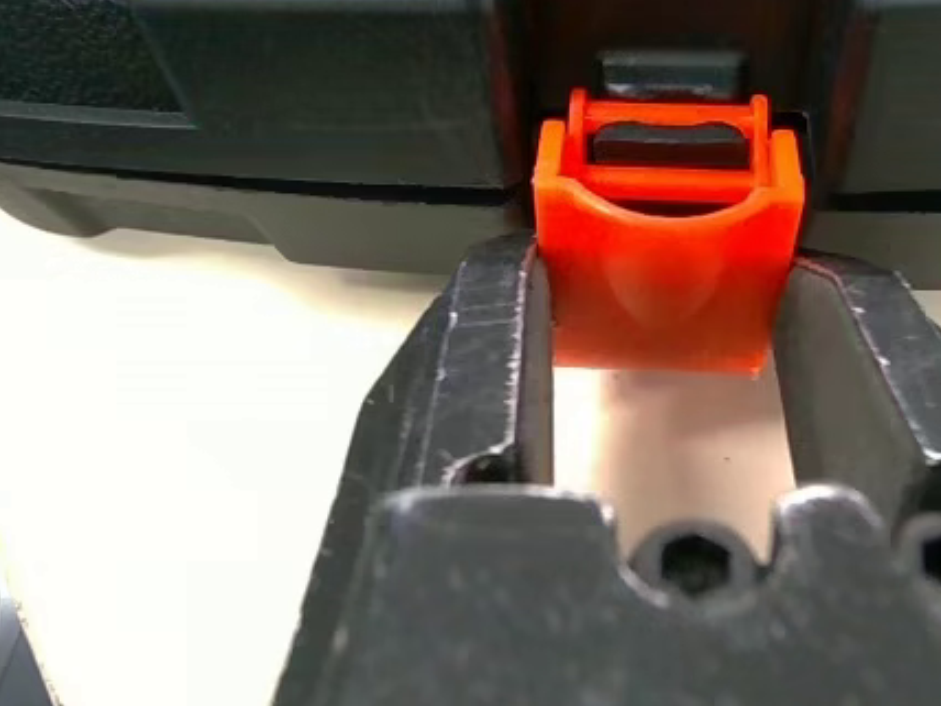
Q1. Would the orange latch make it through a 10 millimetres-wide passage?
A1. no

